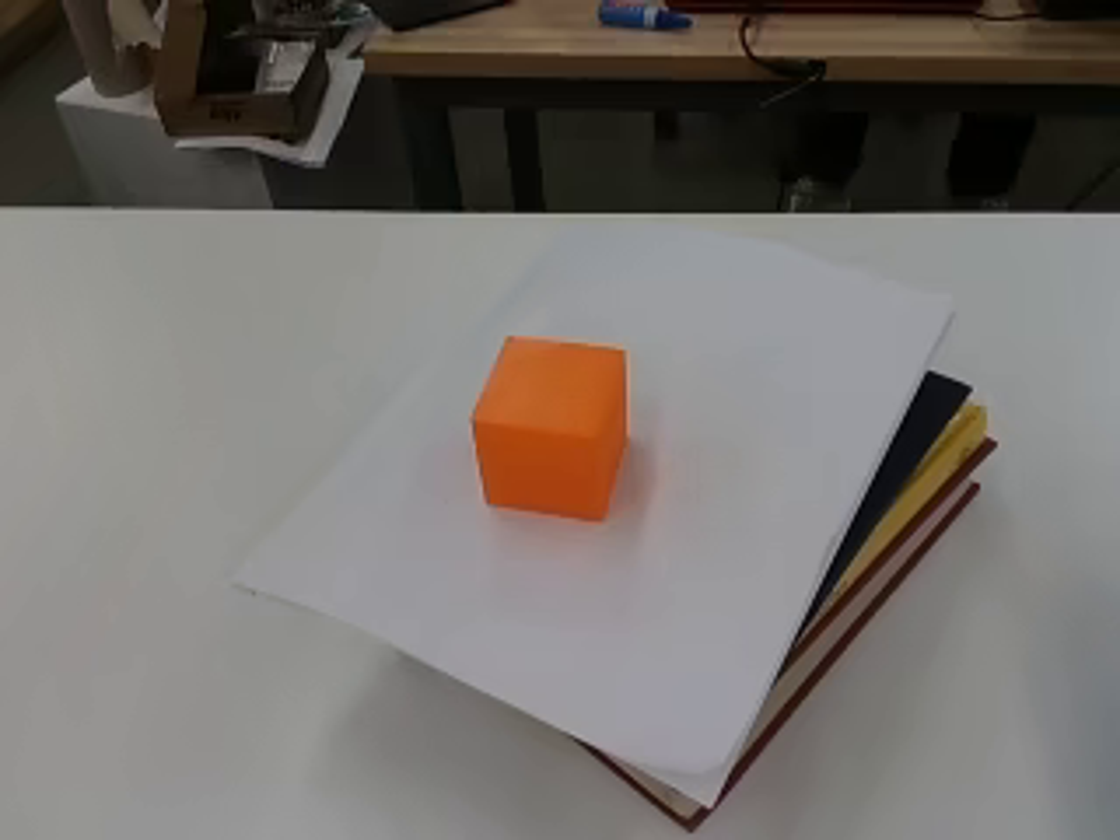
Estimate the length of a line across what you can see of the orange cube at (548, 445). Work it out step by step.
Actual size ≈ 6.9 cm
Edge pixels: (542, 511), (560, 341)
Apparent size = √((560 - 542)² + (511 - 341)²) = 171 px
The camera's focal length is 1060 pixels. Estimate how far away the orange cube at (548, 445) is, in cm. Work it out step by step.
Depth = focal length × actual size / apparent size = 1060 × 6.9 / 171 = 42.8 cm
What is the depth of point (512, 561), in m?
0.414
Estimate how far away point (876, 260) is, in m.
0.702
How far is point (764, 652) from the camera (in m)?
0.378
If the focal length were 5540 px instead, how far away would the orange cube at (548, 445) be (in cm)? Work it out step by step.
Depth = focal length × actual size / apparent size = 5540 × 6.9 / 171 = 223.5 cm
